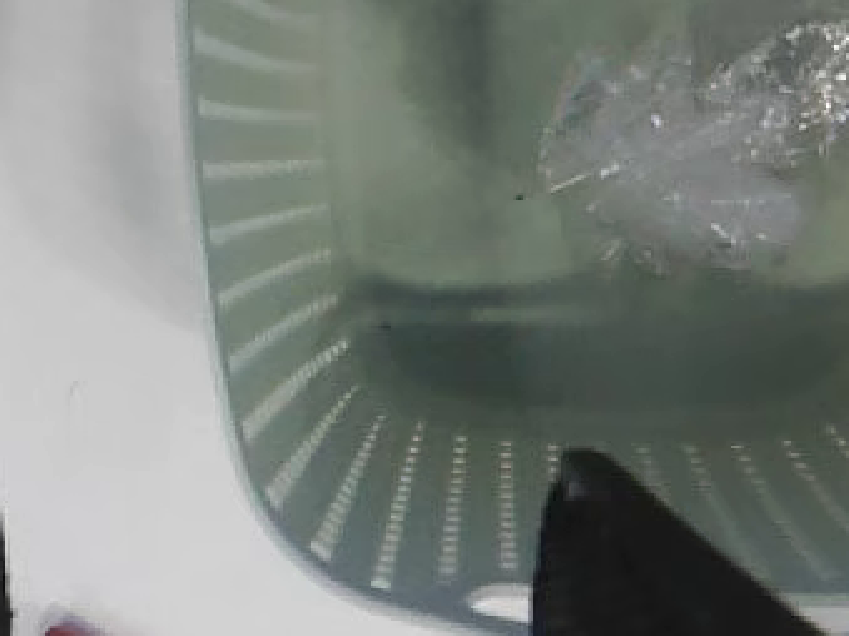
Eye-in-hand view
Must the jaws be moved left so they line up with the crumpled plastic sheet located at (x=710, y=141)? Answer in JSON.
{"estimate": false}
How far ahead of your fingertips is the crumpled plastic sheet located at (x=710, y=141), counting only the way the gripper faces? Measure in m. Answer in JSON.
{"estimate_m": 0.155}
